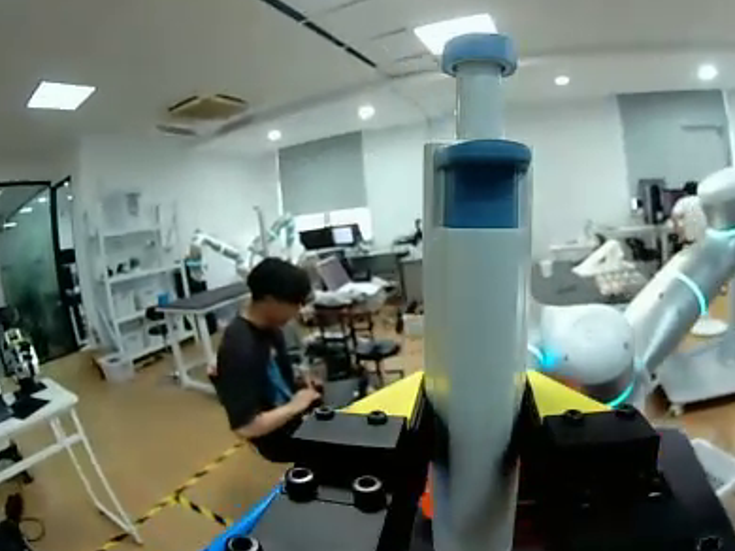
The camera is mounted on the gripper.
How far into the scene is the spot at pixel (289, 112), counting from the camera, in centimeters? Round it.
419
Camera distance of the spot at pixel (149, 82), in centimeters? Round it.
276
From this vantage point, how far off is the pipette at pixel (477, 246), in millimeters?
85
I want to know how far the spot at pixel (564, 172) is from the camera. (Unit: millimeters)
4606
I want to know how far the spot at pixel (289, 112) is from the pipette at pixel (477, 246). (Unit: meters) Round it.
4.57
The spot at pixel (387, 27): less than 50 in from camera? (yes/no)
No
